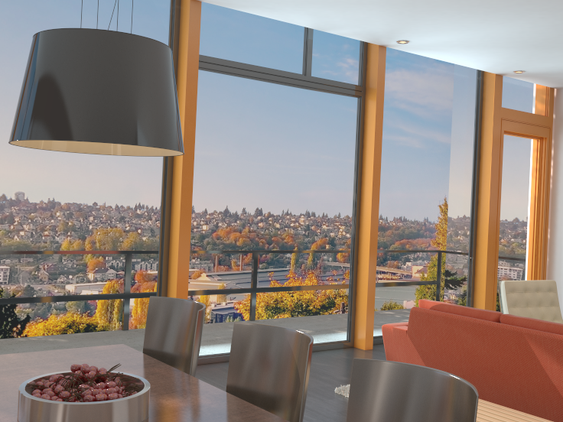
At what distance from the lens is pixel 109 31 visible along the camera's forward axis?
6.67ft

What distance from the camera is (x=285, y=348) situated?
263cm

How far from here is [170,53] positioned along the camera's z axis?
222 cm

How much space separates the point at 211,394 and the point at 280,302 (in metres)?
4.01

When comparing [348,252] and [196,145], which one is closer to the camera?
[196,145]

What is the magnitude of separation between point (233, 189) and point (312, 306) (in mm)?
1506

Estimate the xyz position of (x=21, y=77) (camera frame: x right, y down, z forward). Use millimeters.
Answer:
(-1950, -1002, 5048)

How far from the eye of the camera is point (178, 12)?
578cm

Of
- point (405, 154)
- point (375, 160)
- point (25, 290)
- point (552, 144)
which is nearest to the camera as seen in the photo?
point (25, 290)

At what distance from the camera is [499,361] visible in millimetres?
4079

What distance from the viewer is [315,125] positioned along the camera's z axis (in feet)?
22.2

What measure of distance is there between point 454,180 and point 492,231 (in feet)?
2.58

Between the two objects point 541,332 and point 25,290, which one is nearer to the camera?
point 541,332

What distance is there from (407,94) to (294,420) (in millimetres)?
5637

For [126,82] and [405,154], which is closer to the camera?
[126,82]

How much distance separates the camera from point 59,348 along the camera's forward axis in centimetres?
529

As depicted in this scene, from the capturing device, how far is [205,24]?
5.98 meters

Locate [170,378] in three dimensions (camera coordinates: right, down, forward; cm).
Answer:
(-46, 69, 278)

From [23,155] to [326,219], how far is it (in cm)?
305

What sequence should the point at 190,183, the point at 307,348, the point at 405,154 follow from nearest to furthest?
1. the point at 307,348
2. the point at 190,183
3. the point at 405,154

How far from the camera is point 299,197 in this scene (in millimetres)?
6680

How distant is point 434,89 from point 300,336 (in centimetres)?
582

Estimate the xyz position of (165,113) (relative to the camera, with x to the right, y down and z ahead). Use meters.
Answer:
(-0.37, -0.31, 2.13)
